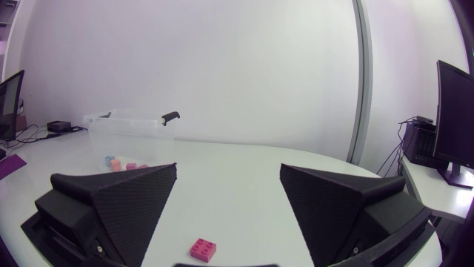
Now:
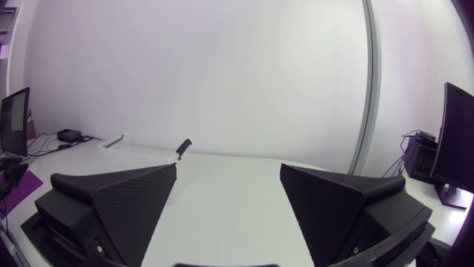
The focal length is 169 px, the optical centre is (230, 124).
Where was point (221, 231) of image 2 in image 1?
[210, 210]
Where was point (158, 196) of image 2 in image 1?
on the gripper
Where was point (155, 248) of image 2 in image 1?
hidden
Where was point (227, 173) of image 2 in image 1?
[218, 156]
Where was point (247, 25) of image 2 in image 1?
[240, 12]
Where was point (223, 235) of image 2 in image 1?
[212, 214]
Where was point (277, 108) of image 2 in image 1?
[270, 93]
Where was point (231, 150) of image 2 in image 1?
[223, 138]
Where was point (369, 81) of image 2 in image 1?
[361, 62]
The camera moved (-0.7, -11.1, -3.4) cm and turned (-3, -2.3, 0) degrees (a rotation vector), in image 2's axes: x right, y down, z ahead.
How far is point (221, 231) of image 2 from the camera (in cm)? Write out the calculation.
Match in image 1: (210, 210)
Lens distortion: too large to triangulate
Estimated depth: about 37.9 cm
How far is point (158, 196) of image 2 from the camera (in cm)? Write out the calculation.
Match in image 1: it moves with the camera, so can't triangulate
Estimated depth: about 7.5 cm
